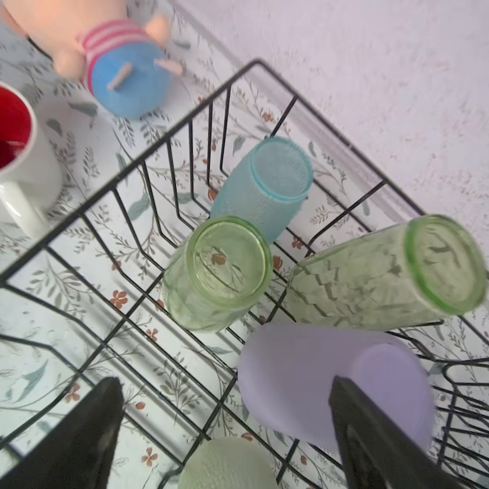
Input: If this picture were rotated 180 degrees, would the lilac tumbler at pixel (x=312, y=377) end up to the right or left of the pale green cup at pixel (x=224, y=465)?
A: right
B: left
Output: B
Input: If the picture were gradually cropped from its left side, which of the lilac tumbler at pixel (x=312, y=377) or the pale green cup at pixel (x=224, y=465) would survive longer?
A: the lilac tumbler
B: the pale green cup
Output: A
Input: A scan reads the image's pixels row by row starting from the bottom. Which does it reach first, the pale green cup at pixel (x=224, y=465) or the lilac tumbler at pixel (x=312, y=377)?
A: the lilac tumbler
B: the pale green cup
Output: B
